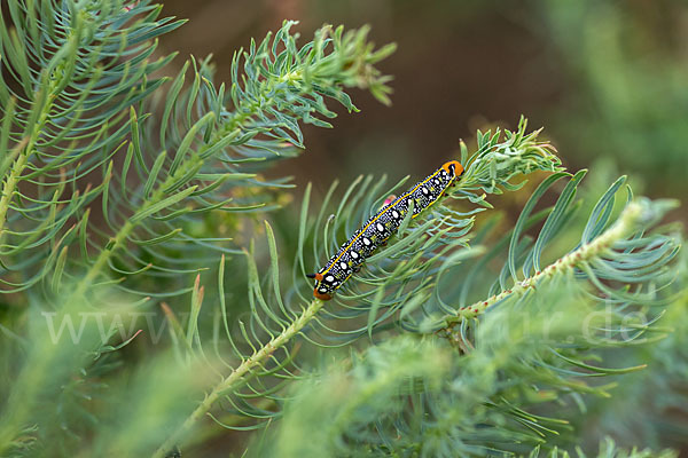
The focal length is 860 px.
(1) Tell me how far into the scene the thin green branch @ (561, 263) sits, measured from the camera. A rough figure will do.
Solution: 0.25 m.
